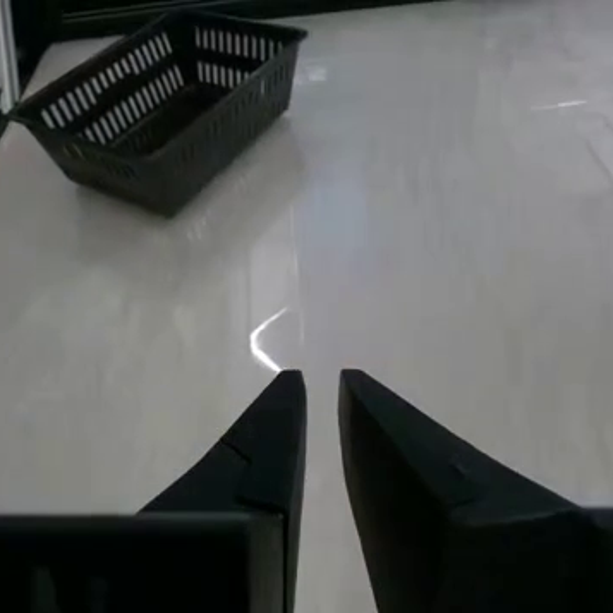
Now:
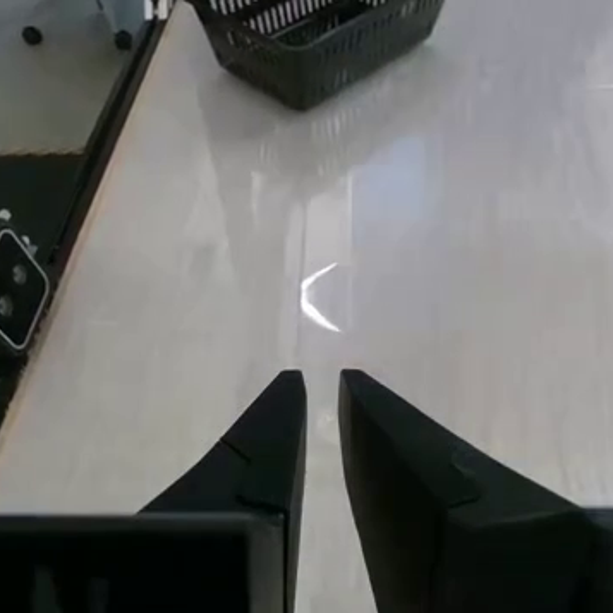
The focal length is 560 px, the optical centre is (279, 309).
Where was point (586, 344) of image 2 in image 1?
hidden
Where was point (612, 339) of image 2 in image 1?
hidden
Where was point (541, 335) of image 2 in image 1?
hidden
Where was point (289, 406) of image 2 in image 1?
on the gripper
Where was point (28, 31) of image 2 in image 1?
out of view
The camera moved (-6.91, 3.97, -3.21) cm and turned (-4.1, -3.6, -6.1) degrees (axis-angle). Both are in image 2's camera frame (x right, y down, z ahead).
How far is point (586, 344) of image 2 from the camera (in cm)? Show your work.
Match in image 1: hidden, so can't triangulate
Depth by eye ≈ 24.7 cm
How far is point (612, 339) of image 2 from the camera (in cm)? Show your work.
Match in image 1: hidden, so can't triangulate
Depth by eye ≈ 24.7 cm
